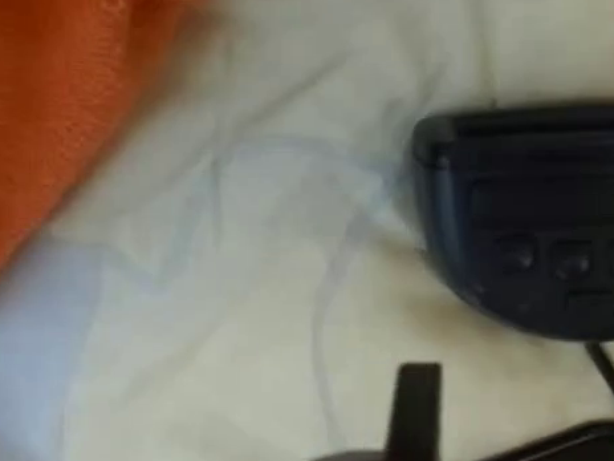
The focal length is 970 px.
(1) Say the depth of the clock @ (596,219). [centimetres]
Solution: 25.7 cm, roughly.
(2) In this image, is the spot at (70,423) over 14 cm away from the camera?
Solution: yes
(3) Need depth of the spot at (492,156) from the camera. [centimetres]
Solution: The depth is 26.1 cm.
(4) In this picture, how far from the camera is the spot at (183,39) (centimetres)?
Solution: It's roughly 28.3 cm from the lens.
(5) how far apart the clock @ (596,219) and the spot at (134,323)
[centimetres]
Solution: 14.0 cm
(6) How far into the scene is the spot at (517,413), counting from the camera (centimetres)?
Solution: Its depth is about 29.7 cm.
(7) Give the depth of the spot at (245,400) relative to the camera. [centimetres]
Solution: 30.3 cm, roughly.
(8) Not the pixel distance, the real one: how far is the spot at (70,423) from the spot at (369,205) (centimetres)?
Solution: The distance is about 11.3 cm.
